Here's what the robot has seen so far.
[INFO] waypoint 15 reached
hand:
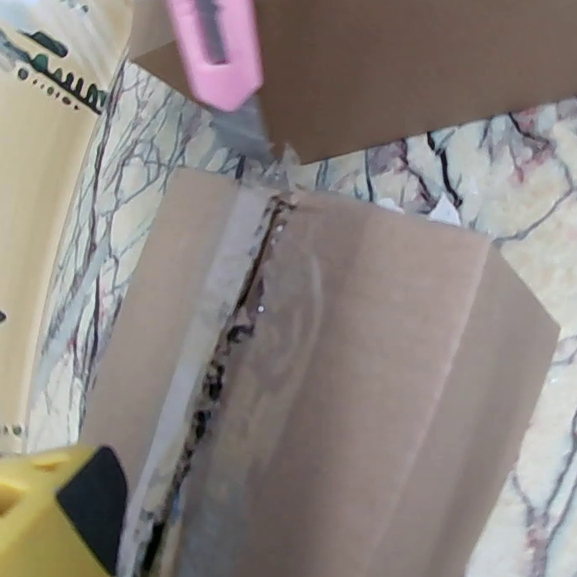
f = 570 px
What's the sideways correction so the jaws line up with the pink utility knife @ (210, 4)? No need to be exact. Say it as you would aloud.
left by four centimetres

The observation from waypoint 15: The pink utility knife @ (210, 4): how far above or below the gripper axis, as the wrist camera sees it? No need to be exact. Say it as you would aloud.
up by six centimetres

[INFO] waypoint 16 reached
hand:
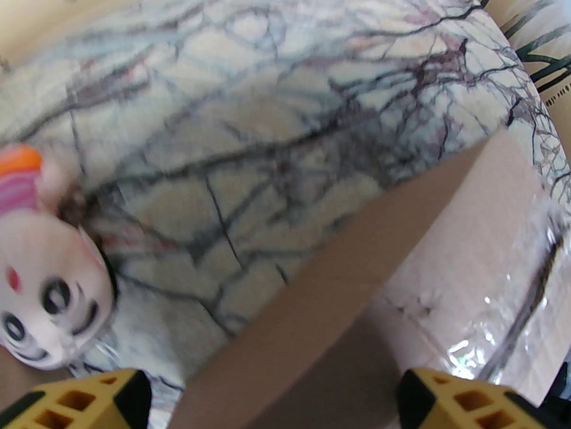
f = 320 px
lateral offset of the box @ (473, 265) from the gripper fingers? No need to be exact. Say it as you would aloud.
right by eight centimetres

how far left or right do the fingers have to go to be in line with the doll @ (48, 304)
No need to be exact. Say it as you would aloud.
left by twelve centimetres

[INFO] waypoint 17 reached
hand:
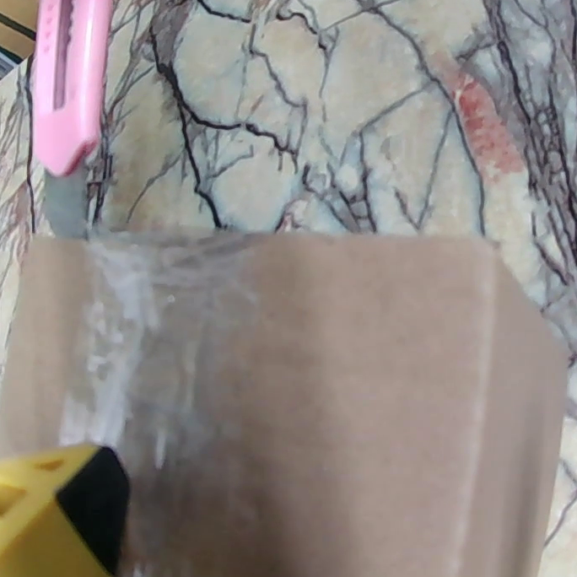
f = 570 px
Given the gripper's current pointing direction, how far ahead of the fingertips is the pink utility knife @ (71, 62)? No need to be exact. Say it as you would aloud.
seven centimetres

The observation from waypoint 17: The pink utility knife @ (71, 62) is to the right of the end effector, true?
no

